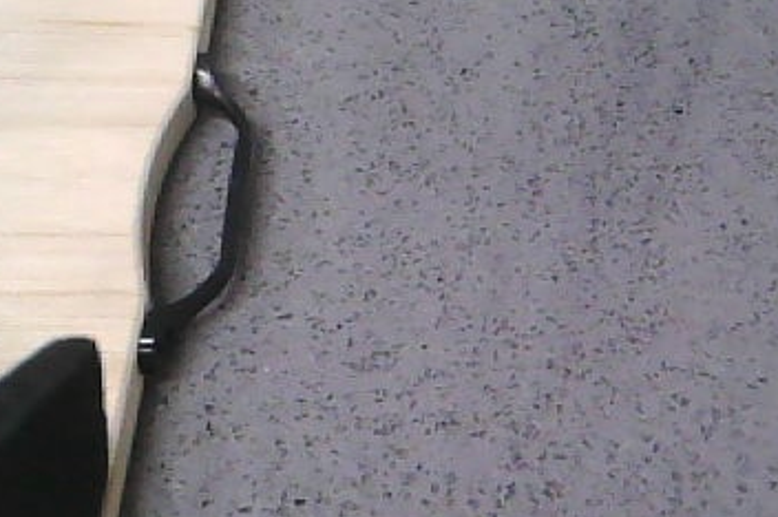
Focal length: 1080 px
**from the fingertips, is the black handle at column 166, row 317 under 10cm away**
no

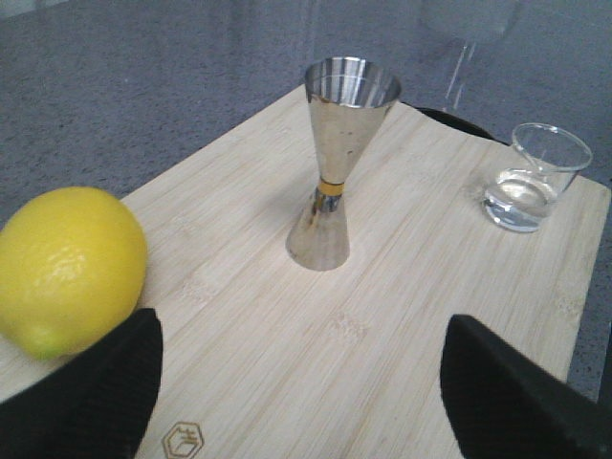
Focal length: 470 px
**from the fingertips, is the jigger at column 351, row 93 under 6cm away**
no

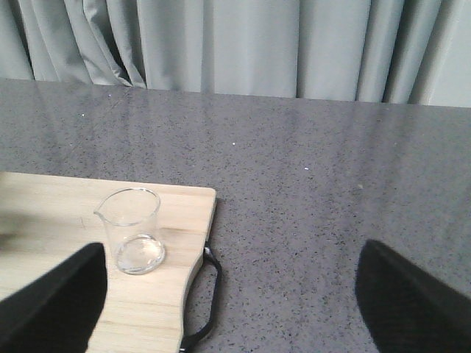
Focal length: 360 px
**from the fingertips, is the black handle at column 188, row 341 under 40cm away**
yes

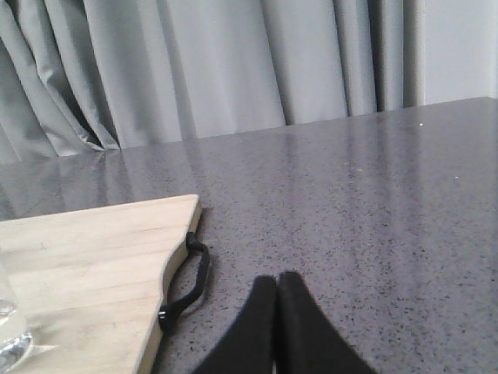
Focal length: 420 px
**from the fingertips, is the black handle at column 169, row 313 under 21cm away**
yes

